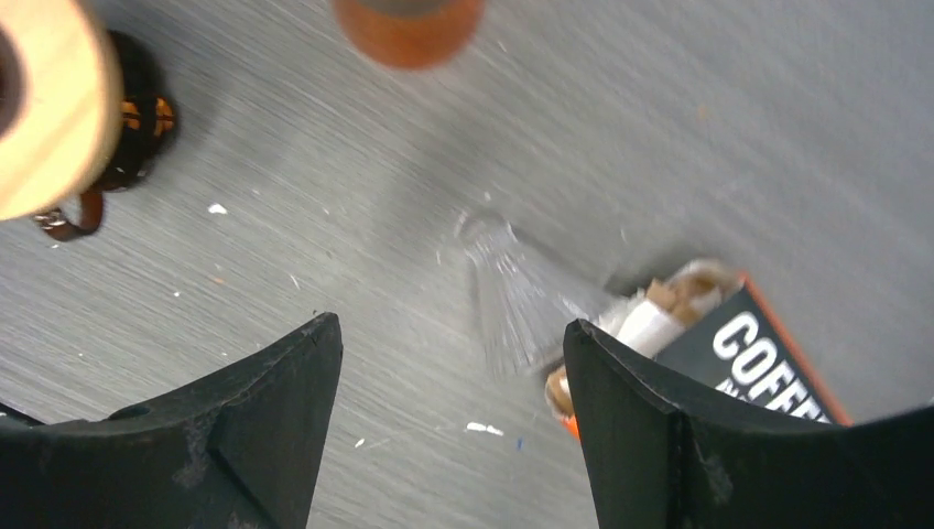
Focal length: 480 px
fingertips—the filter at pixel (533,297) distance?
7.2 inches
